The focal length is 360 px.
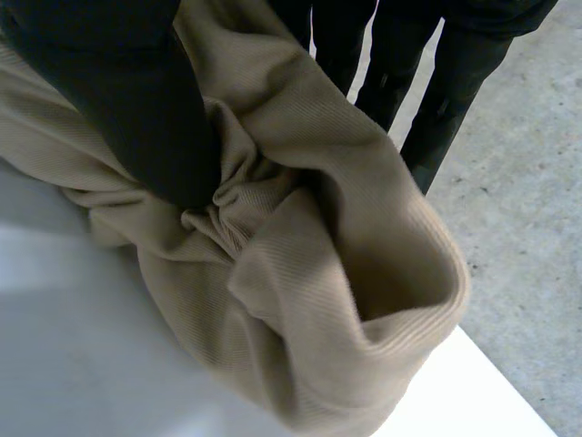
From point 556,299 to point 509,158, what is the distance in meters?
0.21

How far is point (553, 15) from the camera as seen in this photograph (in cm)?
51.2

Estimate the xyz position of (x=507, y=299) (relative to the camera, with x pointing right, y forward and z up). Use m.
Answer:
(0.320, 0.516, -0.121)

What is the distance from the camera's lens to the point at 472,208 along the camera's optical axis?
545 mm

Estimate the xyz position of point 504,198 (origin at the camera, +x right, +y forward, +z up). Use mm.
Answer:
(320, 526, 25)

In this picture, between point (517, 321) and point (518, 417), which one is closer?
point (518, 417)

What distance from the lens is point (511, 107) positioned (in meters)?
0.53

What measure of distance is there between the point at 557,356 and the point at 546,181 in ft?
0.79

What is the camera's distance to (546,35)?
0.51 metres

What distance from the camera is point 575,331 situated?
0.48 metres

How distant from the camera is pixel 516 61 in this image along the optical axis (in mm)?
530

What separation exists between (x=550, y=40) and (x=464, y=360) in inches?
18.32

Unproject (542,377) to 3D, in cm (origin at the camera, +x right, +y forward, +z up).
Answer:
(35.3, 49.2, -22.4)

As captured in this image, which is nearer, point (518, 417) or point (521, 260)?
point (518, 417)

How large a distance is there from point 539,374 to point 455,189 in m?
0.28

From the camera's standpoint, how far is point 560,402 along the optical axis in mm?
481

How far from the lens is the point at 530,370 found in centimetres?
49.8

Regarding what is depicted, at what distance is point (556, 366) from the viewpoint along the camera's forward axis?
0.48 meters

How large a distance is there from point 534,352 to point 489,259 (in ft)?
0.46

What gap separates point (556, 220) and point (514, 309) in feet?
0.45

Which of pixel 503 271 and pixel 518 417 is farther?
pixel 503 271
